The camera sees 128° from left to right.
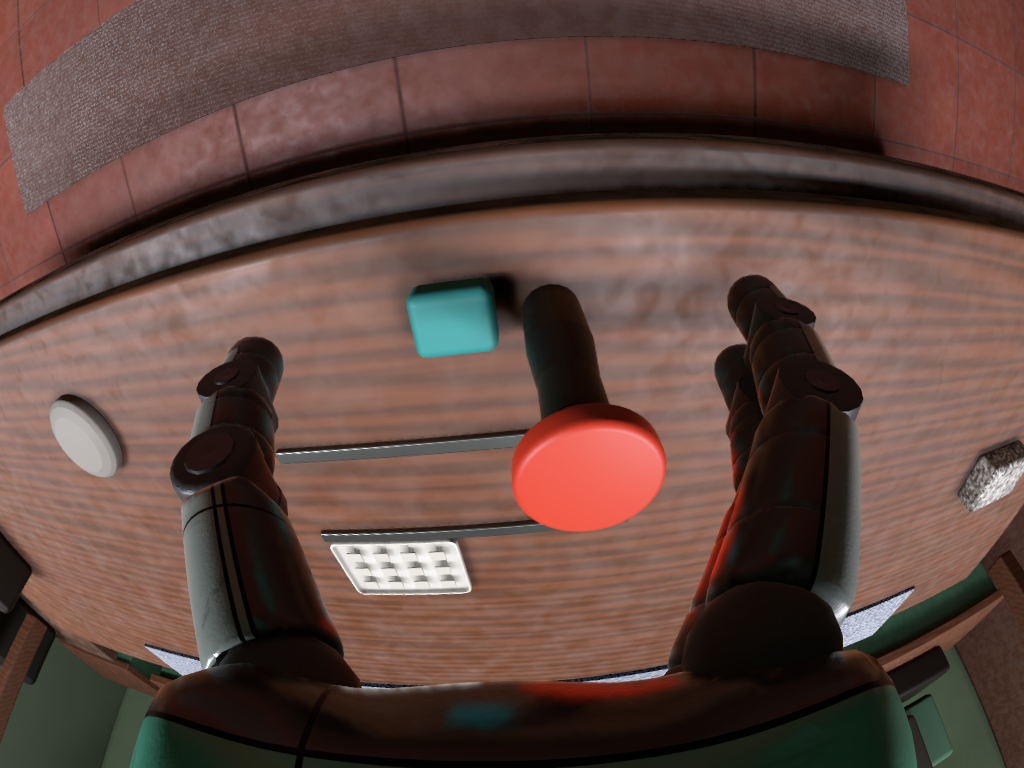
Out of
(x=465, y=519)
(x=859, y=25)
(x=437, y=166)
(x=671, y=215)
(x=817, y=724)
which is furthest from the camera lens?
(x=859, y=25)

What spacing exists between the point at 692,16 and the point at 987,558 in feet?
11.383

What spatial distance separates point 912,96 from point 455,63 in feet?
4.565

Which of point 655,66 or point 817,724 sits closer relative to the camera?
point 817,724

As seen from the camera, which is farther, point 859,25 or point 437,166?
point 859,25

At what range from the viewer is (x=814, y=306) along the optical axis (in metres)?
0.336

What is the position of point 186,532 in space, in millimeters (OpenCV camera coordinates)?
(-56, 25, 62)

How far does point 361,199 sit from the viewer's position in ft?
1.086

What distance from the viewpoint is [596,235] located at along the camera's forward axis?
0.305 m

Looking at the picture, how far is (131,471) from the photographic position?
0.428m

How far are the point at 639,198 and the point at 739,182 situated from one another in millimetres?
111

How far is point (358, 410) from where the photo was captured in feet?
1.254

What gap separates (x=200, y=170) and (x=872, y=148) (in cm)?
195.3

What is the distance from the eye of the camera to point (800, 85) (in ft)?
2.902

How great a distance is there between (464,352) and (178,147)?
125.3 cm

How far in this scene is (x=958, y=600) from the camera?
1282 mm

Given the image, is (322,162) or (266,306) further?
(322,162)

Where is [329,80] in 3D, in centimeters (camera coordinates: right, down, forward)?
(-44.4, -73.8, 88.8)

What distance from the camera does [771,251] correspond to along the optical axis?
0.310m

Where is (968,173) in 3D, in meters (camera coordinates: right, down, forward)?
(1.652, -0.762, 0.942)

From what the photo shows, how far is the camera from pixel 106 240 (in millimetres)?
1037

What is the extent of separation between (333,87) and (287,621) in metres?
1.205

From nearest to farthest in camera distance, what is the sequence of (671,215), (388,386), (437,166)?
(671,215) < (437,166) < (388,386)
